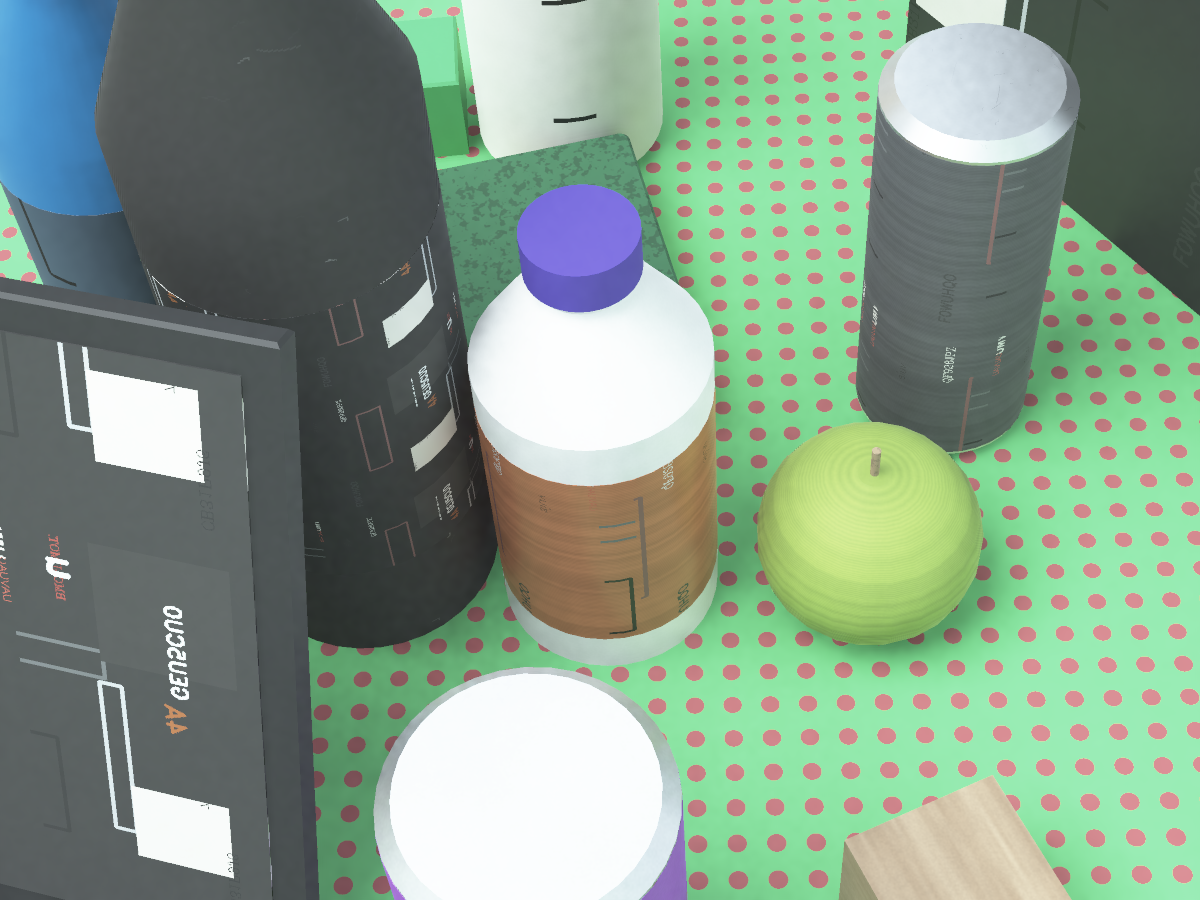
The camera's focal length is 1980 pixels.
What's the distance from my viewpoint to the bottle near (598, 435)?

About 492 millimetres from the camera.

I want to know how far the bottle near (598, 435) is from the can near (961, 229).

The distance is about 118 millimetres.

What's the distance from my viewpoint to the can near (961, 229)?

That's 531 millimetres.

